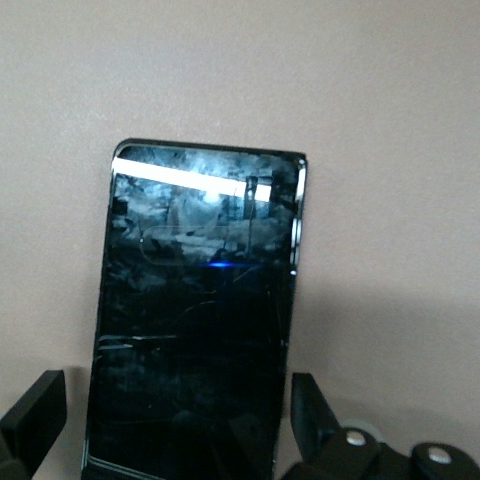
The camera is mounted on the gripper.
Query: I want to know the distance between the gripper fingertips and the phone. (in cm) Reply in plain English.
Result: My estimate: 3.9 cm.
